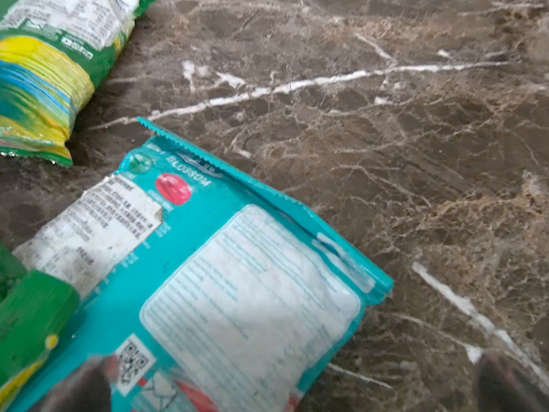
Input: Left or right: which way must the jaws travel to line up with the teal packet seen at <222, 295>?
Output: left
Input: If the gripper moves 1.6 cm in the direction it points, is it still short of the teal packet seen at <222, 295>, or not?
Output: yes
